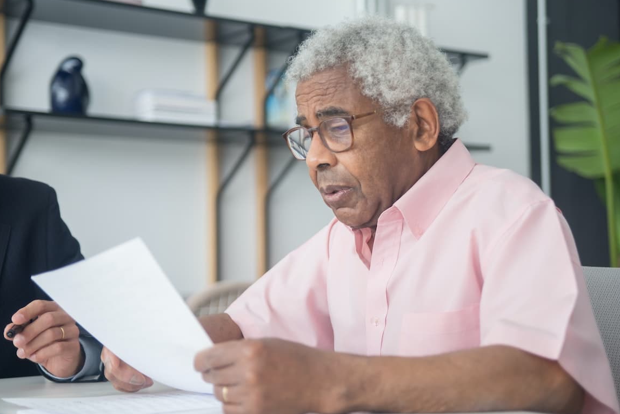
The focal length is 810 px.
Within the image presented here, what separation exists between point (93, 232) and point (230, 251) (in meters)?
0.57

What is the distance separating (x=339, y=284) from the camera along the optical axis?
134 centimetres

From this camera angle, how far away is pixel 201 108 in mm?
2976

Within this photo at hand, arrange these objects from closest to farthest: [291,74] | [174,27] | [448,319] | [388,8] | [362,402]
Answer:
[362,402], [448,319], [291,74], [174,27], [388,8]

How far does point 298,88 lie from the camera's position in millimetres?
1290

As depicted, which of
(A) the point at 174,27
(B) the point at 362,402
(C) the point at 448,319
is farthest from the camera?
(A) the point at 174,27

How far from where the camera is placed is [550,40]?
3.89 metres

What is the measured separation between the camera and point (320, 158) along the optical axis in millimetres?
1254

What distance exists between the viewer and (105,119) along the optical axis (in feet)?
8.88

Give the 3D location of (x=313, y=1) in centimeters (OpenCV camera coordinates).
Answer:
(2, -88, 349)

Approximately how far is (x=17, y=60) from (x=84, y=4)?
13.6 inches

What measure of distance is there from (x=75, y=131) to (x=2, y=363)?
147 cm

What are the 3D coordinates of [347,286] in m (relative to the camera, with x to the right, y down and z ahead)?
(0.06, 0.13, 1.33)

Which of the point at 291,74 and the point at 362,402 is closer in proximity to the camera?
the point at 362,402

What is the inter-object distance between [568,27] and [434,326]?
305 centimetres

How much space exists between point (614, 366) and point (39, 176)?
220cm

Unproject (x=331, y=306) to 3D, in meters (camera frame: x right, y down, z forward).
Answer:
(0.04, 0.17, 1.35)

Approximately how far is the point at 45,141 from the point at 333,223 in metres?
1.75

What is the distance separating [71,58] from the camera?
2772 millimetres

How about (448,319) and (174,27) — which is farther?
(174,27)

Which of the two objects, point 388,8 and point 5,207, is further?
point 388,8

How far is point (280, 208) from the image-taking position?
3.39m

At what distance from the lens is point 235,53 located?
330cm
